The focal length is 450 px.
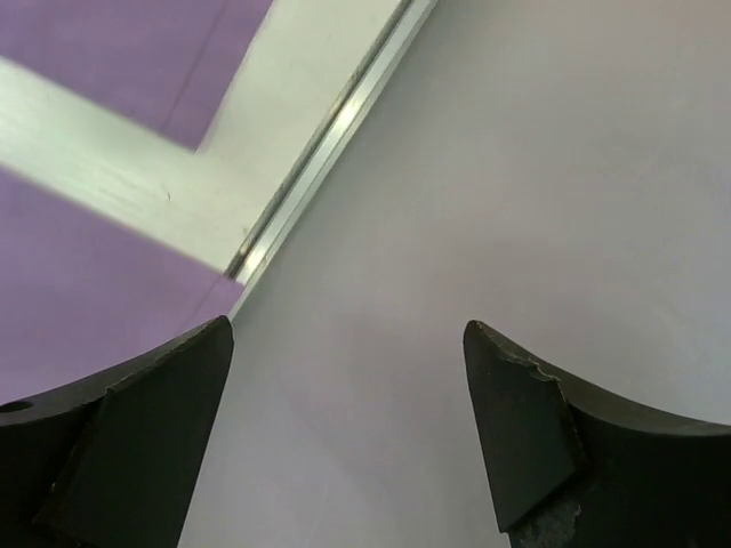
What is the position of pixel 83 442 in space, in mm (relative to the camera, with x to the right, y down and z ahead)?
(-45, 26, 71)

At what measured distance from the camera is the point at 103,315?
25.5cm

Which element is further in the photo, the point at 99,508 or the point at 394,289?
the point at 394,289

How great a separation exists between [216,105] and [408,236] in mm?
138

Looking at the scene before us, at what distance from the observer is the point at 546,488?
0.082 m

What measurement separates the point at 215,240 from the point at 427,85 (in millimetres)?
157

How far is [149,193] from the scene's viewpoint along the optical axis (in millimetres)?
233

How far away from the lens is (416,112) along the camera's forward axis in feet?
0.892

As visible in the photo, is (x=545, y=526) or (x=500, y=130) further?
(x=500, y=130)

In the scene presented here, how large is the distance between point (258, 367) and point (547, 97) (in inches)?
10.25

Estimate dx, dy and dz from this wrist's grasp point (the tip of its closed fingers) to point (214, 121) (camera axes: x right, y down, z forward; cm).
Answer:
(-7.2, -9.9, 8.0)

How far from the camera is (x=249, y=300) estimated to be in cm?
29.6

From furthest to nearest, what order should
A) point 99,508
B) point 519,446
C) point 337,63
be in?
point 337,63 → point 519,446 → point 99,508

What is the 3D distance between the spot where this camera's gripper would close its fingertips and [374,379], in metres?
0.160

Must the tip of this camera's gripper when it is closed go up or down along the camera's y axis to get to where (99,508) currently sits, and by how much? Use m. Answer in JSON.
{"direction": "down", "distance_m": 0.023}

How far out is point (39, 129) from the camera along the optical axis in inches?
7.88

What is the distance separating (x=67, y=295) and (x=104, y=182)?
68 millimetres

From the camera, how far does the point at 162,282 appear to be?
0.261 meters

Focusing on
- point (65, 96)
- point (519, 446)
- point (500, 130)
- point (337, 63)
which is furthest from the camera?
point (500, 130)

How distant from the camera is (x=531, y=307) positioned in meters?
0.296

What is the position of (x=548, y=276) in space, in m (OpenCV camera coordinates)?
(0.121, -0.003, 0.296)

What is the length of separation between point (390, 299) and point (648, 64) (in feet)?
0.748

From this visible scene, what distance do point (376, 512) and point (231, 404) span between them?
0.407ft

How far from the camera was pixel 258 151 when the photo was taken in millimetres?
247

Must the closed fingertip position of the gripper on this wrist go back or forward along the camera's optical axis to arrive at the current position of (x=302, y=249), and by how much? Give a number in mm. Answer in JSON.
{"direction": "forward", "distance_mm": 141}

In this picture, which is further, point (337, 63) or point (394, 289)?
point (394, 289)

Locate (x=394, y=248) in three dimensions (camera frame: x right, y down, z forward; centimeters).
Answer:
(1.9, -2.1, 29.5)
